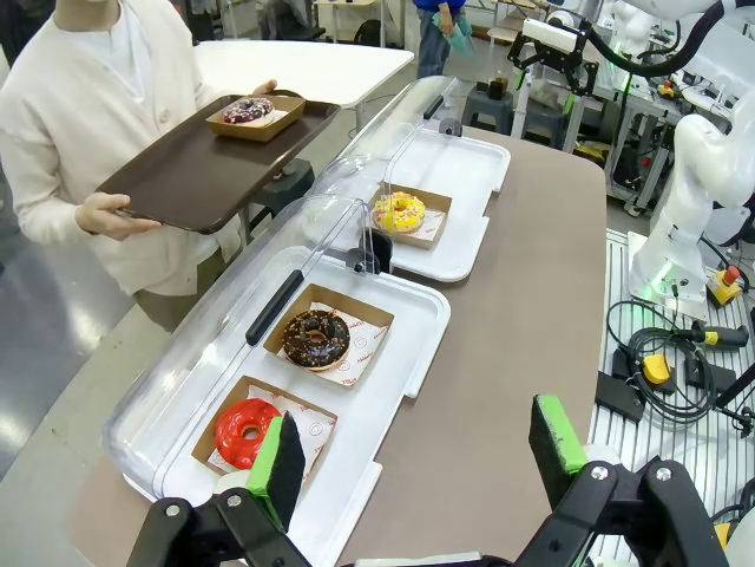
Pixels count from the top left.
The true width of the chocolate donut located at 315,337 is 9 centimetres.
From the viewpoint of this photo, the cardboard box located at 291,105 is 64 centimetres away.
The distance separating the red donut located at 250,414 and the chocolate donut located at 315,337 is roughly 14 centimetres.
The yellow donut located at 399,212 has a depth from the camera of 75 centimetres.
